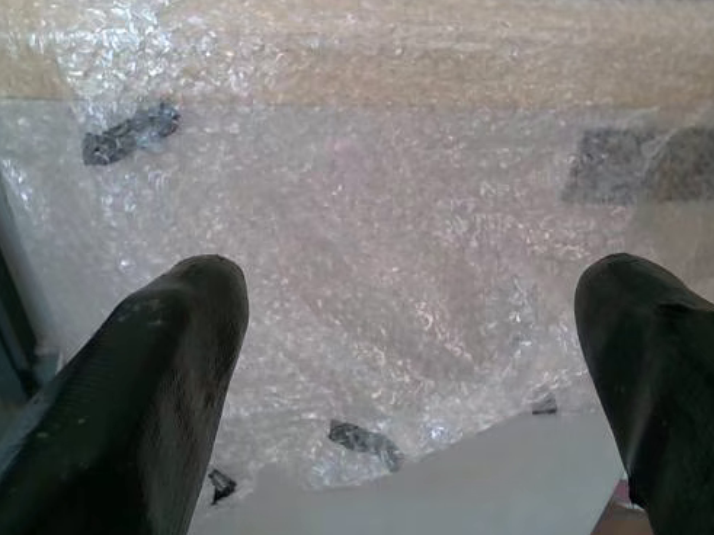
Distance of point (217, 403) from the lens? I need it in millimetres. Return JSON.
Answer:
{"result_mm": 94}
Please determine how far apart point (218, 333) and point (521, 166) are. I need it in millimetres. Return JSON.
Answer:
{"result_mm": 247}
So how far away from us is point (368, 3) in this picture? I need it in millimetres. Return JSON.
Answer:
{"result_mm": 278}
Compared with point (310, 442), is point (218, 333) closer to the camera? Return JSON.
Answer:
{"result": true}
Please determine how far apart point (95, 290) and point (649, 425) are. I need it in millimetres. Return JSON.
Answer:
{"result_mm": 316}
How far from the camera would you say point (95, 290) is? I need it in millimetres. Return JSON.
Answer:
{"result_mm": 334}
the depth at point (649, 425)? I need it in millimetres. Return JSON.
Answer:
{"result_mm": 77}
